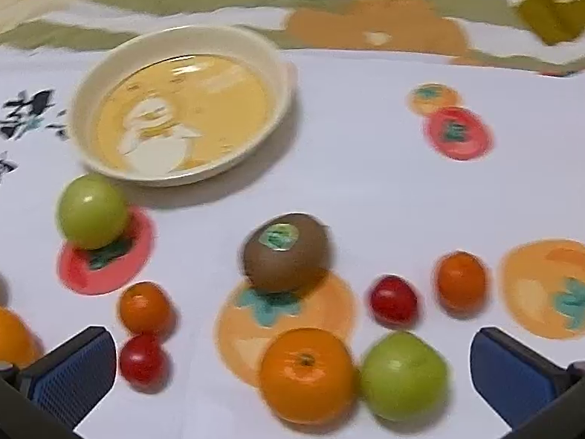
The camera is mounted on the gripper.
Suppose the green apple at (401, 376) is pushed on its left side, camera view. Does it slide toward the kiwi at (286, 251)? no
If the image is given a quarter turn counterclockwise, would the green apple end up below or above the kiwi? above
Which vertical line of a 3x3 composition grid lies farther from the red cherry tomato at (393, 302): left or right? left
